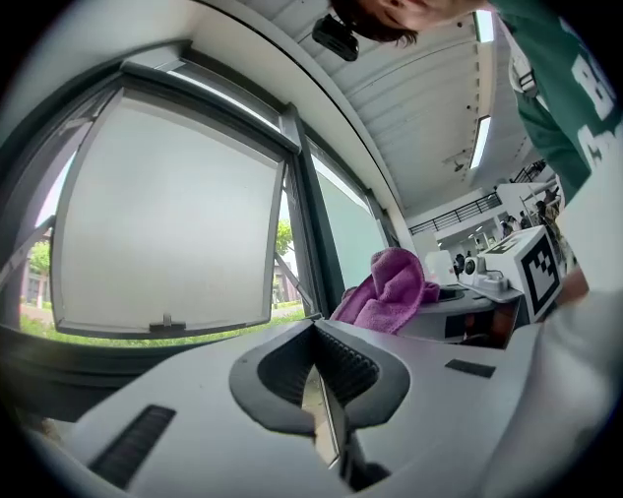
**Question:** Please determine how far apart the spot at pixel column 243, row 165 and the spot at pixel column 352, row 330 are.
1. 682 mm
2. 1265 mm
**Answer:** 1

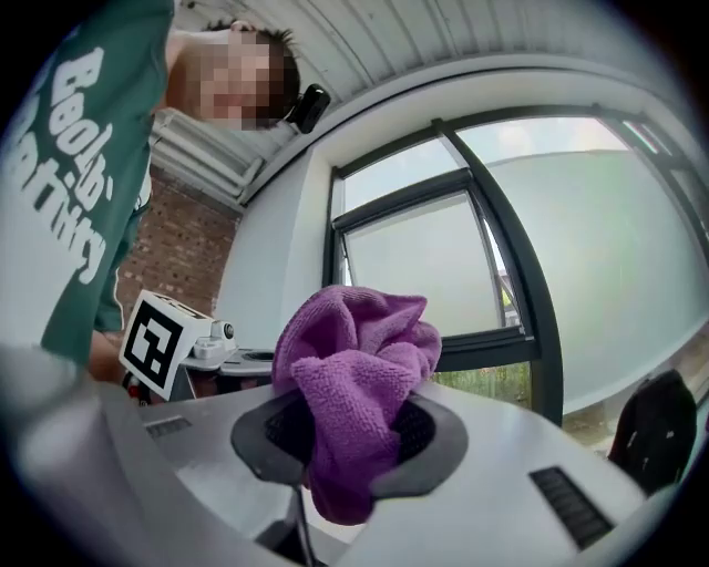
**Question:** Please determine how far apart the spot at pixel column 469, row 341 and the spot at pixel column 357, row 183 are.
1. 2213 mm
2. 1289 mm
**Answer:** 2

